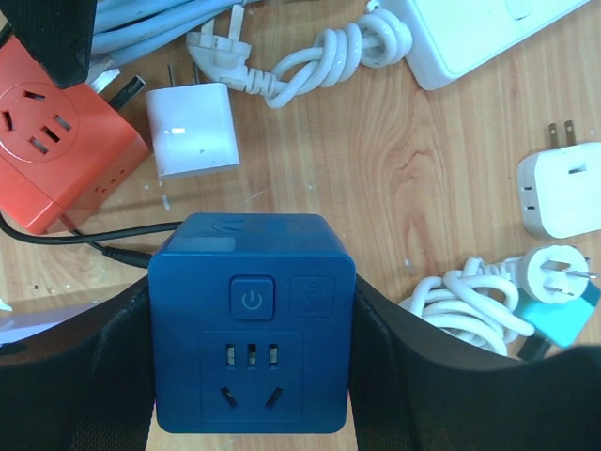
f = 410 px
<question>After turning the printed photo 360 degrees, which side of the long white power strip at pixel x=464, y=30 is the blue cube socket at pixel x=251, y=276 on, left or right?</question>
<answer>left</answer>
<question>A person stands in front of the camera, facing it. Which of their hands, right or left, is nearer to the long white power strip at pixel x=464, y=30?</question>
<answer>left</answer>
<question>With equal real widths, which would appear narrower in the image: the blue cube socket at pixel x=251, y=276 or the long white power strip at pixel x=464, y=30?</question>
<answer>the long white power strip</answer>
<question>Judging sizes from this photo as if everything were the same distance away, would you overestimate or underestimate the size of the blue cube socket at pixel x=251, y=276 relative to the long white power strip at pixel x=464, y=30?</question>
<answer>overestimate</answer>
